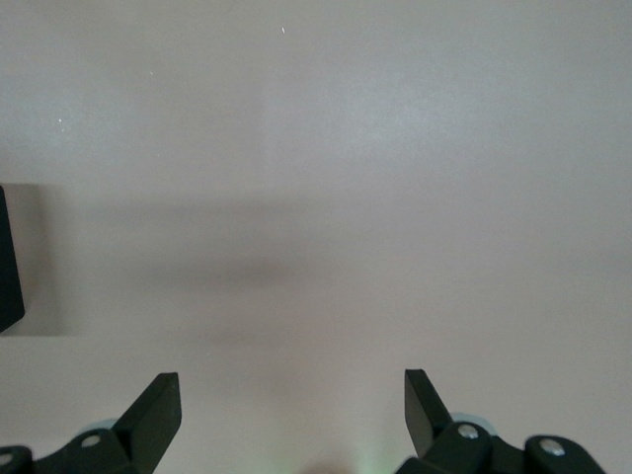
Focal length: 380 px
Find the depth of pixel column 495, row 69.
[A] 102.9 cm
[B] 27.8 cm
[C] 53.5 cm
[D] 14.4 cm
[C] 53.5 cm

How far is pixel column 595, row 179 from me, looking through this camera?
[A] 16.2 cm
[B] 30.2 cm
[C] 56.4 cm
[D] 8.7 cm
[C] 56.4 cm

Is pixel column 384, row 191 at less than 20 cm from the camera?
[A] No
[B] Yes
[A] No

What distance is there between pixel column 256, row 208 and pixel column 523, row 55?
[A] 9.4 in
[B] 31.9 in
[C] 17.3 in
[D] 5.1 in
[C] 17.3 in

